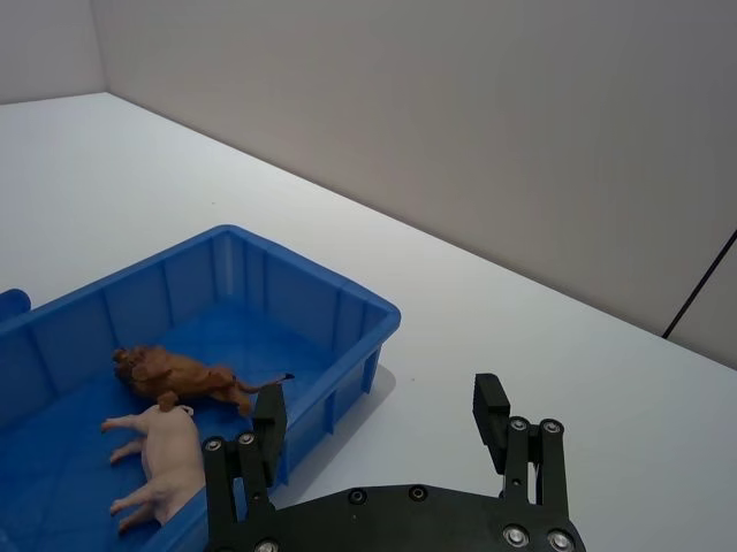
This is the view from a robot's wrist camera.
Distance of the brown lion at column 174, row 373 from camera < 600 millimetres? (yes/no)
yes

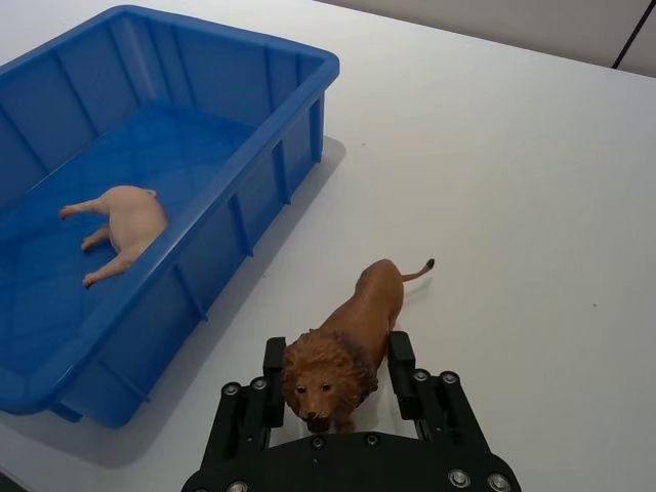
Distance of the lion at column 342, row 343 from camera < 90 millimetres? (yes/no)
no

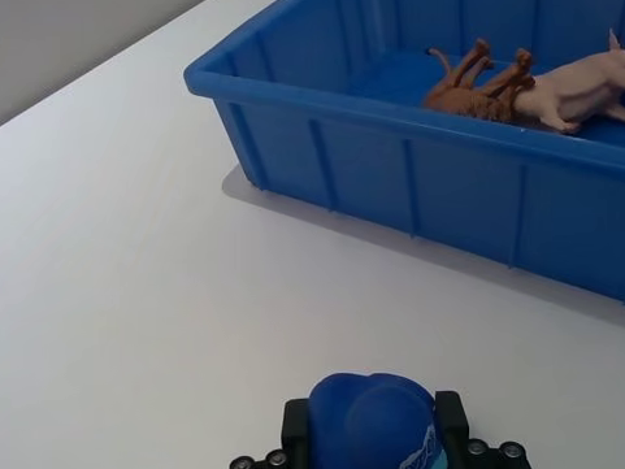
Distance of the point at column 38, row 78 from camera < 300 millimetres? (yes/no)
no

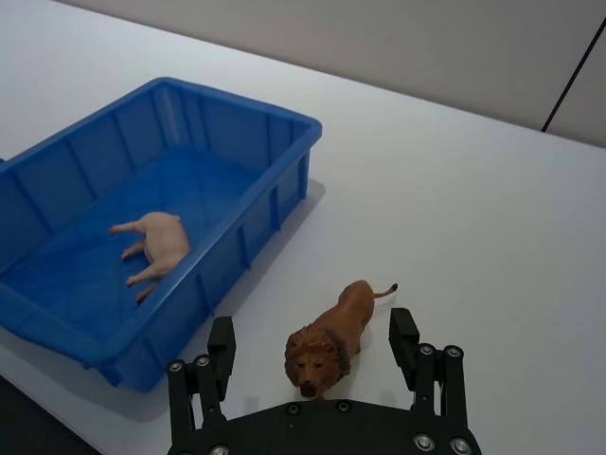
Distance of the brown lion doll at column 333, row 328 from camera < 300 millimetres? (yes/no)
yes

